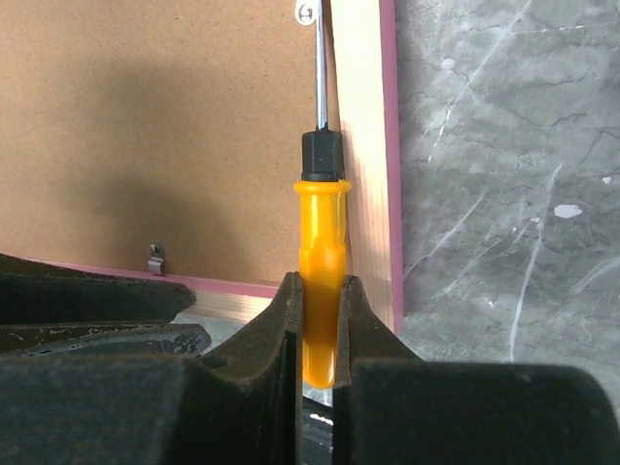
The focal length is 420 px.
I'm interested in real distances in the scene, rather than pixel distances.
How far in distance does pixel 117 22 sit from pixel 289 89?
7.8 cm

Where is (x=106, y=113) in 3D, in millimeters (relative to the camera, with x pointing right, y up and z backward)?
(-89, 52, -191)

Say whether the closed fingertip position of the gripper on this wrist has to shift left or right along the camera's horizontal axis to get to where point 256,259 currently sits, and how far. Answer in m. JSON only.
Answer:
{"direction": "left", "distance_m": 0.030}

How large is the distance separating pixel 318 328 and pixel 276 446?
0.033 metres

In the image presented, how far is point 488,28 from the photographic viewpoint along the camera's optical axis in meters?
0.128

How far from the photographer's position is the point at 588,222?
13.7 cm

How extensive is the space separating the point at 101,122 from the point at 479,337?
0.624 feet

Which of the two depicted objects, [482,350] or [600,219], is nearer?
[600,219]

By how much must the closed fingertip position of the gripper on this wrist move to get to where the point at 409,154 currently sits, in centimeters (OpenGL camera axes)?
(3.1, 4.7, -0.5)

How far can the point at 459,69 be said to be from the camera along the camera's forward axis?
13.6 centimetres

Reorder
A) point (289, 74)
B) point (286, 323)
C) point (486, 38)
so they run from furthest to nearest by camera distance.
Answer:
point (289, 74) → point (486, 38) → point (286, 323)

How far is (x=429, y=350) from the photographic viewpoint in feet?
0.602

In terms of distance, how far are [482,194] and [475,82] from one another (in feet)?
0.128

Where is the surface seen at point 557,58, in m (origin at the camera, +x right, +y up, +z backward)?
(0.077, 0.054, -0.123)

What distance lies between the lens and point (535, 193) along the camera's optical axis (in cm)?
14.1

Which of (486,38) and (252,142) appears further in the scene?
(252,142)

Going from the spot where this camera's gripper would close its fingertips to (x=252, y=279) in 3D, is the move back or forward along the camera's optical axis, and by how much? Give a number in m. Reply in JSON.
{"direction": "forward", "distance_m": 0.046}

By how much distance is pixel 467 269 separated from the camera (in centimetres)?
16.2

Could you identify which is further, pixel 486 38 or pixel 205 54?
pixel 205 54

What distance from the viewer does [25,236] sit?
0.827 feet

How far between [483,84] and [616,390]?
0.130 meters

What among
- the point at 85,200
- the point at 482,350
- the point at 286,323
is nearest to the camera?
the point at 286,323

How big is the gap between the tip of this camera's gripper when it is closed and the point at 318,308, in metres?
0.041

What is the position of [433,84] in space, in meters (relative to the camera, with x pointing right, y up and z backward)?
(0.043, 0.051, -0.141)

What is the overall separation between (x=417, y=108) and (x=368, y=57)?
0.096 ft

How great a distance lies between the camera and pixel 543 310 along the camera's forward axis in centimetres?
15.5

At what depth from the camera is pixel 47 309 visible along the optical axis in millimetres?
171
